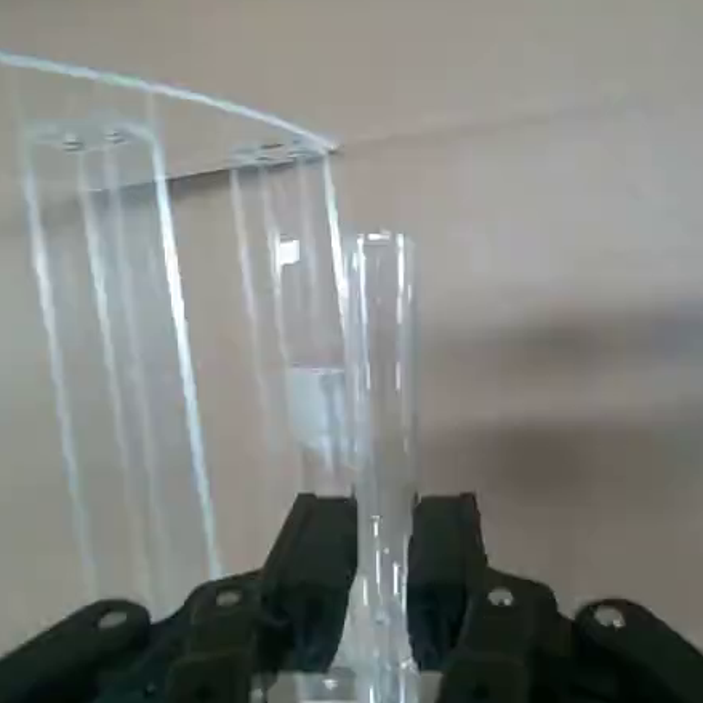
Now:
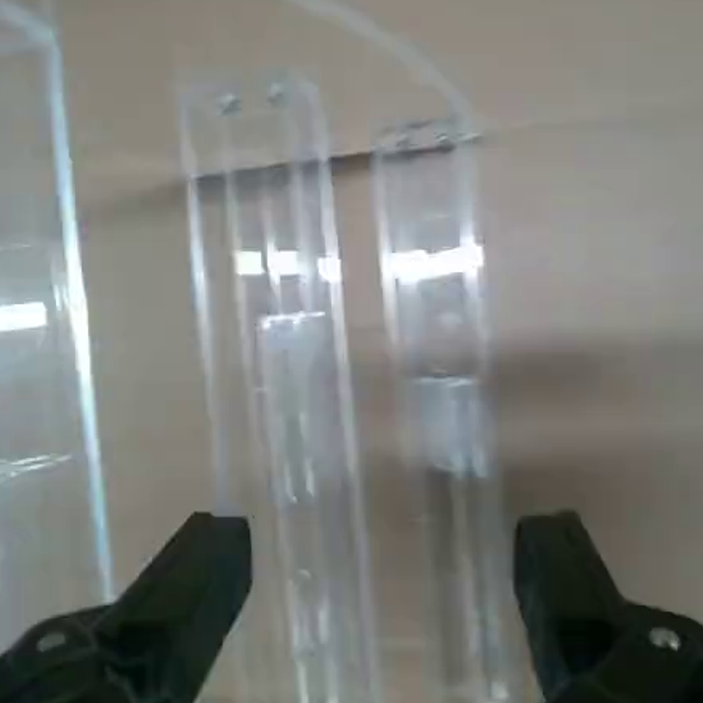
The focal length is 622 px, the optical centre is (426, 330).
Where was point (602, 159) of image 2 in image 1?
[449, 164]
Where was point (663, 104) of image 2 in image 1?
[501, 111]
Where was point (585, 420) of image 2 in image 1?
[441, 404]
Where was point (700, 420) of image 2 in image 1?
[543, 402]
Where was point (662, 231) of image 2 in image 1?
[503, 229]
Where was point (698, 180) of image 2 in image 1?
[535, 181]
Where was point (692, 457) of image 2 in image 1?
[537, 436]
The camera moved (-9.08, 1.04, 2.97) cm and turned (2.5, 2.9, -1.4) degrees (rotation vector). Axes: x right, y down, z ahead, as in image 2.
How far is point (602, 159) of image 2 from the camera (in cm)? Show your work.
In image 1: (449, 164)
Lens distortion: small
With the camera's turn undone = (449, 164) rotated by (-2.5, -2.9, 1.4) degrees = (421, 193)
Parallax in x = 421 - 602 = -181 px
Pixels from centre = 421 - 426 = -5 px
Depth = (focal length × move right - pixels from centre × move ahead) / parallax = (622 × (-9.08) - (-5) × 2.97) / (-181) = (-5647.76 - (-14.85)) / (-181) = -5632.91 / (-181) = 31.1 cm
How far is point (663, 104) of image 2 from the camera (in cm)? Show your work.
In image 1: (501, 111)
Lens distortion: small
With the camera's turn undone = (501, 111) rotated by (-2.5, -2.9, 1.4) degrees = (473, 144)
Parallax in x = 473 - 663 = -190 px
Pixels from centre = 473 - 426 = 47 px
Depth = (focal length × move right - pixels from centre × move ahead) / parallax = (622 × (-9.08) - 47 × 2.97) / (-190) = (-5647.76 - 139.59) / (-190) = -5787.35 / (-190) = 30.5 cm
